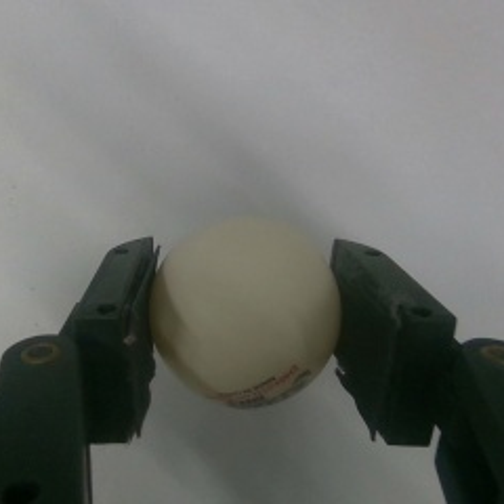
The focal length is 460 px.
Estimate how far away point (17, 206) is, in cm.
14.3
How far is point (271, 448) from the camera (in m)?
0.140
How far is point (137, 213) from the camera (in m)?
0.148
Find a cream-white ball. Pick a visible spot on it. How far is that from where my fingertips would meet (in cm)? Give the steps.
Where the fingertips would meet: pixel (232, 278), depth ≈ 11.2 cm
Cream-white ball: pixel (242, 316), depth ≈ 7.0 cm
Forward = object depth - fingertip depth = 7.0 - 11.2 = -4.2 cm
Right of the fingertips ≈ -0.2 cm
Down from the fingertips ≈ 0.3 cm
Total distance = √(forward² + right² + down²) = √((-4.2)² + (-0.2)² + 0.3²) = 4.2 cm
